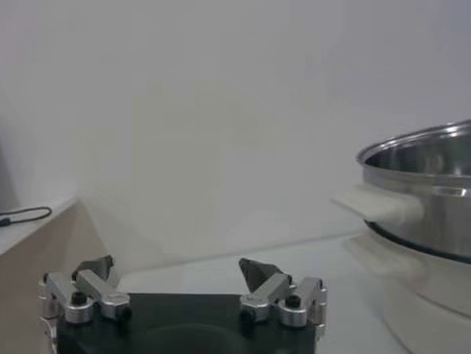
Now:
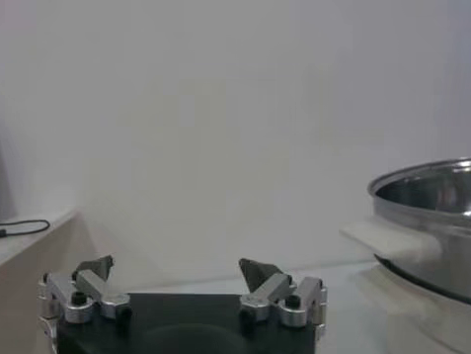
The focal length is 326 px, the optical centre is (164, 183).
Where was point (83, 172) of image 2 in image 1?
[82, 159]
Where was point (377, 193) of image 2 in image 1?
[367, 161]
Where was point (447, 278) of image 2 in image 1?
[430, 236]
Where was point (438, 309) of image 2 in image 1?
[423, 267]
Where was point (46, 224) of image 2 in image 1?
[48, 211]
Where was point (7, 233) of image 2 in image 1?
[11, 221]
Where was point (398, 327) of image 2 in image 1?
[389, 289]
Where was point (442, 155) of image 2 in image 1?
[436, 123]
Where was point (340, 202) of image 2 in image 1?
[335, 175]
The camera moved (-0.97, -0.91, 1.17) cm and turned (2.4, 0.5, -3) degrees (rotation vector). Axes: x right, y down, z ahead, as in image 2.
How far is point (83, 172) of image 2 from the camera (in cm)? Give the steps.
Same point in image 1: (82, 159)
Lens distortion: small
Without the rotation = (82, 159) rotated by (-2.4, -0.5, 3) degrees = (80, 168)
Shift in y = 168 - 172 = -4 px, too small to triangulate
Depth ~ 70.7 cm
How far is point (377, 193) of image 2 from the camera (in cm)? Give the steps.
Same point in image 1: (367, 161)
Lens distortion: small
Without the rotation = (367, 161) rotated by (-2.4, -0.5, 3) degrees = (363, 185)
Shift in x = 363 - 377 = -14 px
Pixels from centre = 363 - 164 = 199 px
Depth = (focal length * move right - pixels from centre * move ahead) / shift = (326 * (-0.97) - 199 * 1.17) / (-14) = (-316.22 - 232.83) / (-14) = -549.05 / (-14) = 39.2 cm
